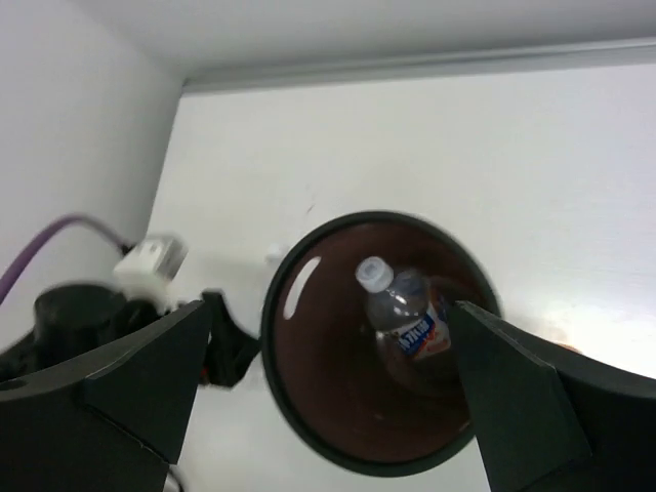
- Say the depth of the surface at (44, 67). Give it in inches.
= 26.3
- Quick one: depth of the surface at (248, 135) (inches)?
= 28.1
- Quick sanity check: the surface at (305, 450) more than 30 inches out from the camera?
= no
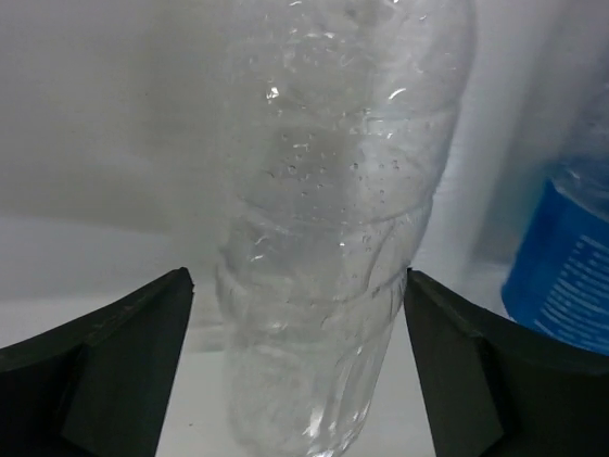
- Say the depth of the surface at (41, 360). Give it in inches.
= 2.8
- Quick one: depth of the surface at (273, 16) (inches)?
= 4.8
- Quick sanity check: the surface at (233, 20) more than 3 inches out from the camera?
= yes
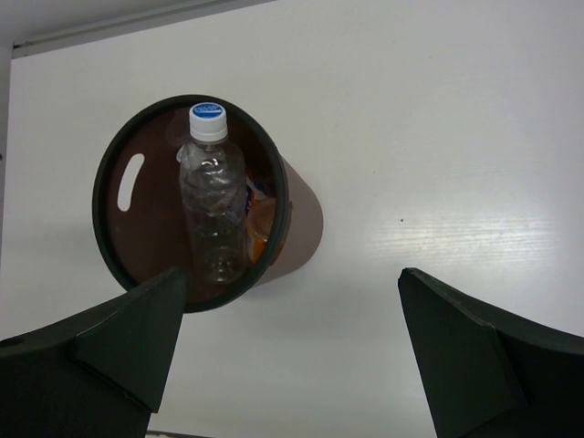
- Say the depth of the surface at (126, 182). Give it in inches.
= 14.9
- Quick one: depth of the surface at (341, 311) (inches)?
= 20.2
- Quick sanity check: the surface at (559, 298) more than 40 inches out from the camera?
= no
